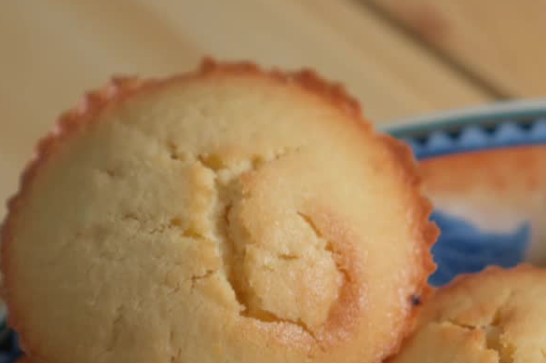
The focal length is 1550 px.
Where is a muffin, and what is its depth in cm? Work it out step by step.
Position in the image: (215, 251)
Edge pixels: (1, 283), (429, 222)
Apparent size = sqrt((429 - 1)^2 + (283 - 222)^2) = 432 px
Actual size ≈ 7.0 cm
Distance = focal length * actual size / apparent size = 1550 * 7.0 / 432 = 25.1 cm
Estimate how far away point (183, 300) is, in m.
0.245
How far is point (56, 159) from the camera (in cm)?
26.2
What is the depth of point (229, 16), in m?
0.324
